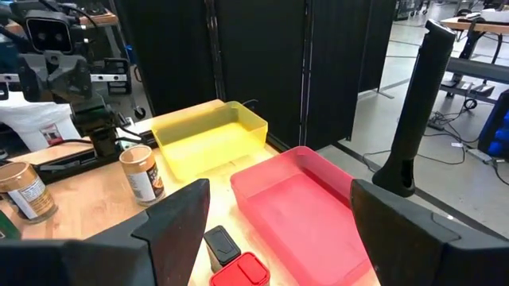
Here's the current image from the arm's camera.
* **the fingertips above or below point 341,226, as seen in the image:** above
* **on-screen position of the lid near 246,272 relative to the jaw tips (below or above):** below
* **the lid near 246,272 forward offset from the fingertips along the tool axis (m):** 0.140
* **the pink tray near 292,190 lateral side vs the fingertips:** right
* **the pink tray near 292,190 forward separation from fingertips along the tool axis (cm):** 37.1
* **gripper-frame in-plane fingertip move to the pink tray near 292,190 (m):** 0.062 to the right, 0.221 down
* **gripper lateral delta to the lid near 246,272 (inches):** 0.9 to the left
